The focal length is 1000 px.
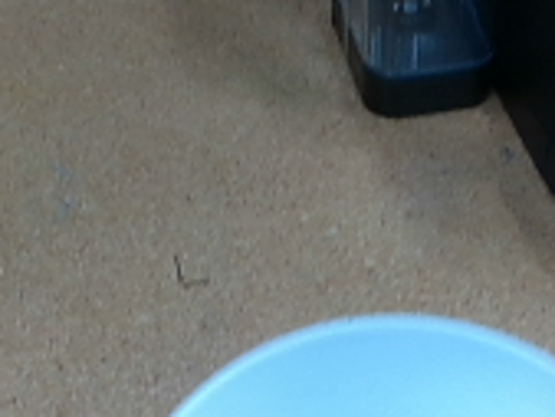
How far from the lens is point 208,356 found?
461 millimetres

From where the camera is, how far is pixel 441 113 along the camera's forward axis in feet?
1.892

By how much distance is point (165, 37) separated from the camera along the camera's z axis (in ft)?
2.095

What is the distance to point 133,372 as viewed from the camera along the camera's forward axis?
17.98 inches

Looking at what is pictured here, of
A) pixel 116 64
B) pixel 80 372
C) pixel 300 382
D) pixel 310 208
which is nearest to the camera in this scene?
pixel 300 382

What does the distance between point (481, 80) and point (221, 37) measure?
0.552 ft

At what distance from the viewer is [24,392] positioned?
0.452m

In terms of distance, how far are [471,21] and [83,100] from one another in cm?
22.6

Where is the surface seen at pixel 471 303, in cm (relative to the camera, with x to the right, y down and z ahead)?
(9.3, 4.6, 47.5)

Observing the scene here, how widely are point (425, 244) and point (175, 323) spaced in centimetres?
13.1

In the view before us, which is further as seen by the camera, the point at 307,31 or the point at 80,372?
the point at 307,31

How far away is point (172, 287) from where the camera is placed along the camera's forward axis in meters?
0.491

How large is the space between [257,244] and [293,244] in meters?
0.018

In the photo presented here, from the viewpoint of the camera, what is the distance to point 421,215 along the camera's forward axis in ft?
1.702

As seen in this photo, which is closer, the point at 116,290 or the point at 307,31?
the point at 116,290

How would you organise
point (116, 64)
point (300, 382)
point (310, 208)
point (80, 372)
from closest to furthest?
1. point (300, 382)
2. point (80, 372)
3. point (310, 208)
4. point (116, 64)

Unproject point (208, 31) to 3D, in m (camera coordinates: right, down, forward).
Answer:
(-0.043, -0.111, 0.641)

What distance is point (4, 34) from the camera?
0.645 metres

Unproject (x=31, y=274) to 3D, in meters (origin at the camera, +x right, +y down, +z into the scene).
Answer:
(-0.120, 0.032, 0.502)

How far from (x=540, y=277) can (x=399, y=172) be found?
3.98 inches

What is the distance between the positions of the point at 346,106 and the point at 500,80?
8.9 centimetres

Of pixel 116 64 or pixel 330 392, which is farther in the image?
pixel 116 64

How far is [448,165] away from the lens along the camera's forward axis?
21.45 inches
